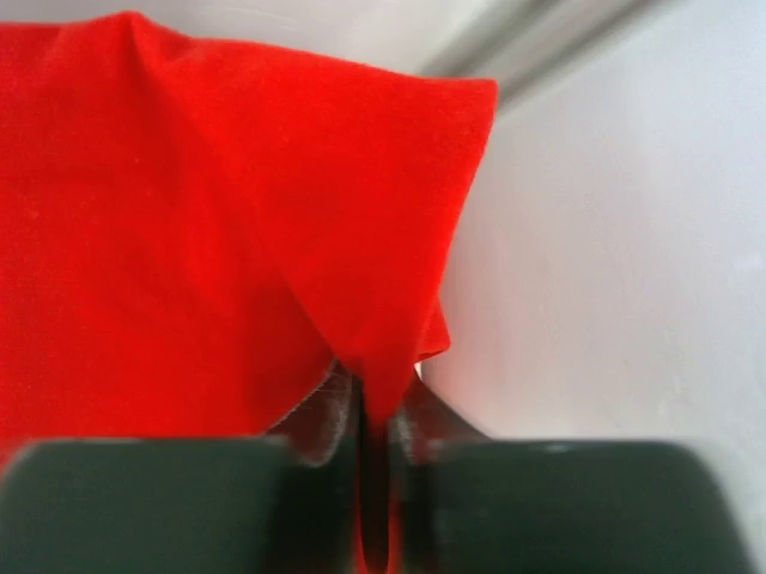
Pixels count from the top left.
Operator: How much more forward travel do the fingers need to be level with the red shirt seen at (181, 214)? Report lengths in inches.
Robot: Approx. 1.7 inches
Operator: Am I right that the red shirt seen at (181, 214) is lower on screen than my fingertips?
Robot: No
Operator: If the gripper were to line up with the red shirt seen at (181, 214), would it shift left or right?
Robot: Left
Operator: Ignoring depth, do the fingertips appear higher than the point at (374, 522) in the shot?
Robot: Yes
